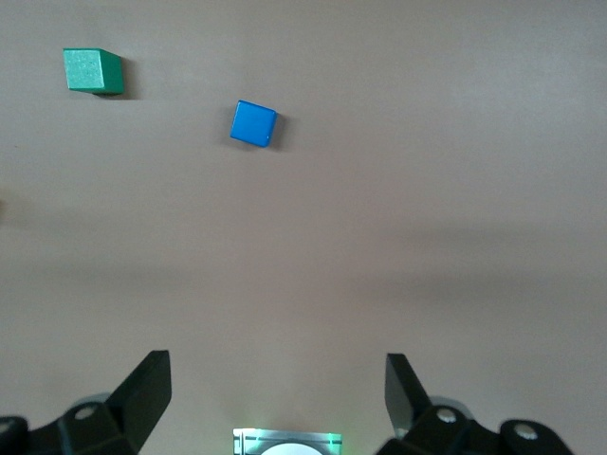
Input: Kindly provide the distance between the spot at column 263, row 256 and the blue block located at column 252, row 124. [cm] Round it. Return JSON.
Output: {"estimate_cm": 20}
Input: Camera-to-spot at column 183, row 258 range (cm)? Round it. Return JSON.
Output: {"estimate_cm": 57}
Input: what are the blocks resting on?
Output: a plain greyish surface
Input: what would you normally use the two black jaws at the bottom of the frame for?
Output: They close around objects to grip and pick them up.
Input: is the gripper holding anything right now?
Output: no, it's empty
